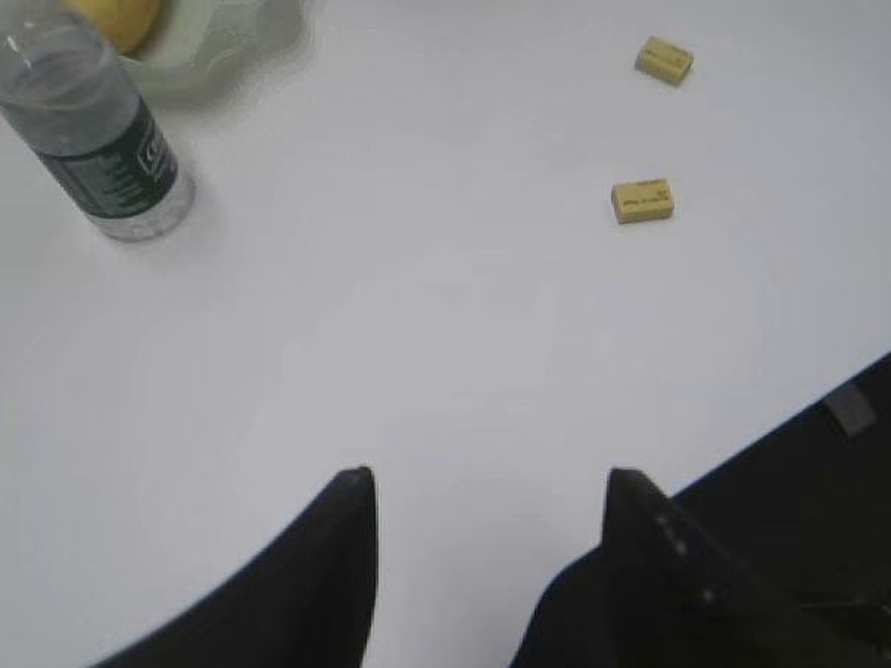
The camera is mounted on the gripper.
hand-frame displacement to the yellow eraser at (663,59) ... 11.8 centimetres to the right, 6.8 centimetres up, 40.1 centimetres forward
